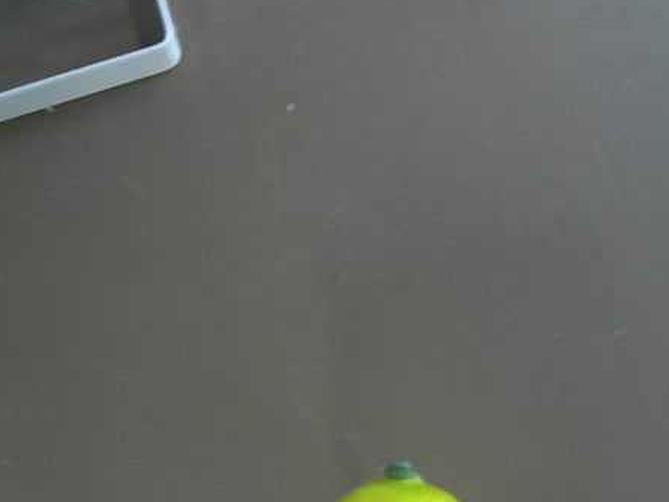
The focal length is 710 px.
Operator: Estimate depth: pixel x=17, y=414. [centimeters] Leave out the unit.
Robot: 19.9
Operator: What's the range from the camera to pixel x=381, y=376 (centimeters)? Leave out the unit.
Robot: 20.3
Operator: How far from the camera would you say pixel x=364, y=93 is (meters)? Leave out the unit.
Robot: 0.216
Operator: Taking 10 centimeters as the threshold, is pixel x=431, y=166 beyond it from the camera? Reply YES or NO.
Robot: YES
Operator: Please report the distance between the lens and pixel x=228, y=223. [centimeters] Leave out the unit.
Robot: 20.9
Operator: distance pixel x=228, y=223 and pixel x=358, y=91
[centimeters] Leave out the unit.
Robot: 5.7
